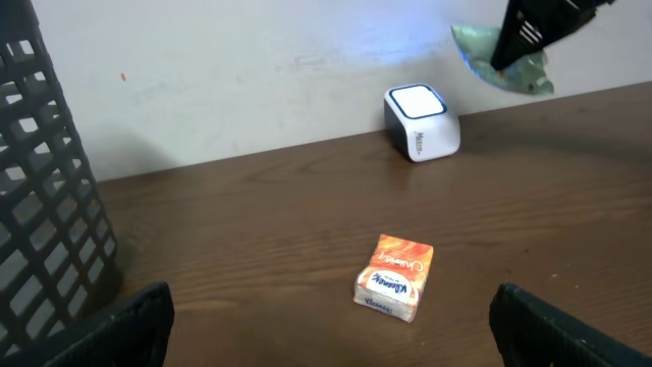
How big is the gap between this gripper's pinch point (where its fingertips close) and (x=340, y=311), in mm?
224

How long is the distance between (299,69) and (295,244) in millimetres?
324

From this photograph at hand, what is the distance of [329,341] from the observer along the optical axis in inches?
10.96

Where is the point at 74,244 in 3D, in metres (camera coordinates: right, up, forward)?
(-0.216, -0.051, 0.279)

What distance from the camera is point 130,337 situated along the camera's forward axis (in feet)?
0.26

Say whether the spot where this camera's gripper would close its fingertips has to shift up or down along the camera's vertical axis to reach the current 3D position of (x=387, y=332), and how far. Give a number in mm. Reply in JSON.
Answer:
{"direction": "down", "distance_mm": 92}

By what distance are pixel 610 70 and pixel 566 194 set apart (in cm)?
47.5

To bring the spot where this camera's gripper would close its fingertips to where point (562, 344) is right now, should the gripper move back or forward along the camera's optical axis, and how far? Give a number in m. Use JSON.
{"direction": "back", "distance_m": 0.029}

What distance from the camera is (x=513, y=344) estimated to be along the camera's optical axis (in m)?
0.08

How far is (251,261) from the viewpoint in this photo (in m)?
0.38

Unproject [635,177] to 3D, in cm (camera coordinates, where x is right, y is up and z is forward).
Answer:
(39.0, 0.8, 41.6)

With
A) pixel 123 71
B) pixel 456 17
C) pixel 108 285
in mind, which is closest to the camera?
pixel 108 285

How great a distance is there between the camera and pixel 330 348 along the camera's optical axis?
0.895 ft

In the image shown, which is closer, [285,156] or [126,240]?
[126,240]

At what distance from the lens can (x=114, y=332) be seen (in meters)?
0.07

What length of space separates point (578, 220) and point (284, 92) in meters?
0.47

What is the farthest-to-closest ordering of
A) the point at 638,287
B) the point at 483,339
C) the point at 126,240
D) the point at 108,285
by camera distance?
the point at 126,240 → the point at 108,285 → the point at 638,287 → the point at 483,339

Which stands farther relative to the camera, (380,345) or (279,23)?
(279,23)

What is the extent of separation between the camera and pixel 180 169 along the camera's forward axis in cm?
60.8

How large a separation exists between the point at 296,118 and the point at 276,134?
48 mm

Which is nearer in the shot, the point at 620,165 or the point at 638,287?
the point at 638,287

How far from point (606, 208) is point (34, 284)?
54.7 centimetres

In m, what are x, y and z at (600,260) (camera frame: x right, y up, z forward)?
(0.261, -0.073, 0.313)

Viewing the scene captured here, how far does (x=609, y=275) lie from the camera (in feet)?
0.98

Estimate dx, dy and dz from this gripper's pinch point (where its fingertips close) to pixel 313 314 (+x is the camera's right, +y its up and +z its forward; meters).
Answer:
(-0.013, -0.086, 0.208)

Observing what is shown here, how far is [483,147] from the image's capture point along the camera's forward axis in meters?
0.54

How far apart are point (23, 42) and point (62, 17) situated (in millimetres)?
291
